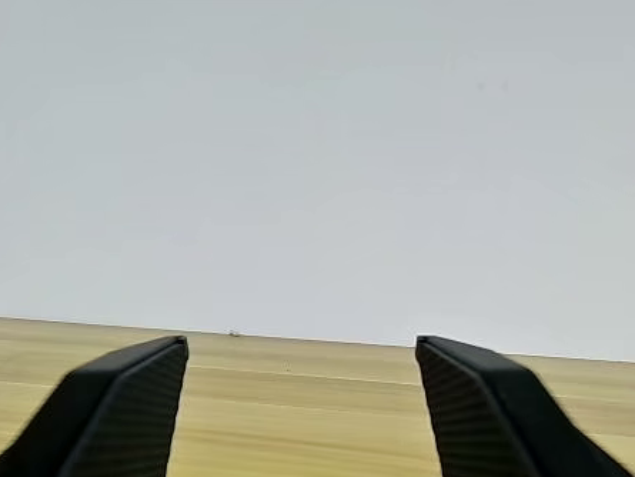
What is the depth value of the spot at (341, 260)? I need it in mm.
Approx. 626 mm
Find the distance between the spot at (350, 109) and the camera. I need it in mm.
Approx. 601 mm
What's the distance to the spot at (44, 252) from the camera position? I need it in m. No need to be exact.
Approx. 0.66 m
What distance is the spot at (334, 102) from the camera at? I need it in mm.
Approx. 602 mm
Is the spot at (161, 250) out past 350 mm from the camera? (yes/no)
Yes
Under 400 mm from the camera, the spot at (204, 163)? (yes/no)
No
